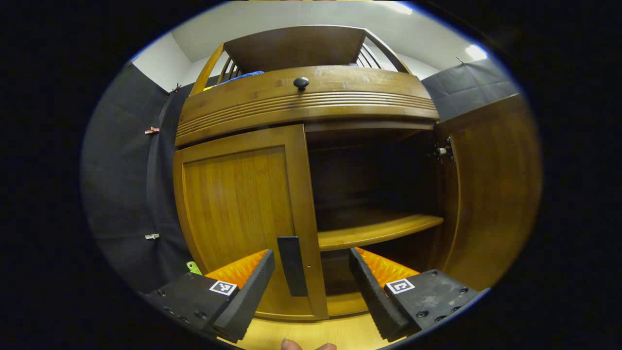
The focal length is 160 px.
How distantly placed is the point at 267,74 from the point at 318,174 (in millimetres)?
439

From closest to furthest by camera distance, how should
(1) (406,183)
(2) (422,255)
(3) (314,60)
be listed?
(2) (422,255)
(1) (406,183)
(3) (314,60)

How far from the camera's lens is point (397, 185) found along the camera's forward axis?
0.464 meters

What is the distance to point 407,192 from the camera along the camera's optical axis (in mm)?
393

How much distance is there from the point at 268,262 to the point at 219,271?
0.170 feet

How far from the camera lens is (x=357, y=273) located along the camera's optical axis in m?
0.107

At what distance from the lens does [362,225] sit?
1.048 ft

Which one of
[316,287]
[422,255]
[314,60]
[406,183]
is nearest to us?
[316,287]

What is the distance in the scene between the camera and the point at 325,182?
60.1 cm

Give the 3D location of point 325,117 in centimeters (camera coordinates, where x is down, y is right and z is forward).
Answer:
(-11.3, 2.5, 23.9)

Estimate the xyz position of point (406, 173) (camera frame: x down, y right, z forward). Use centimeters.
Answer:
(-1.2, 28.2, 39.8)

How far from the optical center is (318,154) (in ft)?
1.973

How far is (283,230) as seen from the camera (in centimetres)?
23.9

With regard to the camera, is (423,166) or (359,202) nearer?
(423,166)

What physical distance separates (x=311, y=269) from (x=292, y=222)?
112 millimetres

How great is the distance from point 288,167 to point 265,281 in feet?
0.600

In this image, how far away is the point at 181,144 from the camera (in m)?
0.237

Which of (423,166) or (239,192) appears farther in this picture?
(423,166)

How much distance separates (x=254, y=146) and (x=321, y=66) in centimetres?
23.9

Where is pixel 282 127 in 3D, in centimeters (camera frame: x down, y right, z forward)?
(-9.3, -4.6, 24.0)

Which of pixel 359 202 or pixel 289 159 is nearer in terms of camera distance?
pixel 289 159

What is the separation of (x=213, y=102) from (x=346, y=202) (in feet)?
1.890

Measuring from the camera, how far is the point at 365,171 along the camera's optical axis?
0.599m
